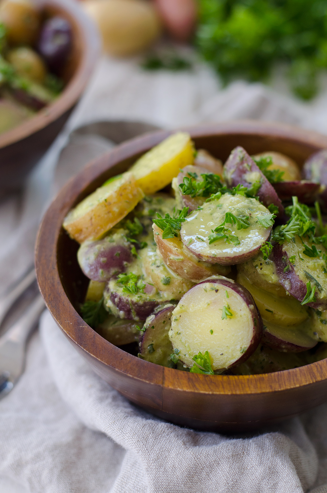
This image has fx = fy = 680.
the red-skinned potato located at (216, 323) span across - 40 millimeters
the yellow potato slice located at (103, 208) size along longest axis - 42 millimeters
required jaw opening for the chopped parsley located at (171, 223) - 14 millimeters
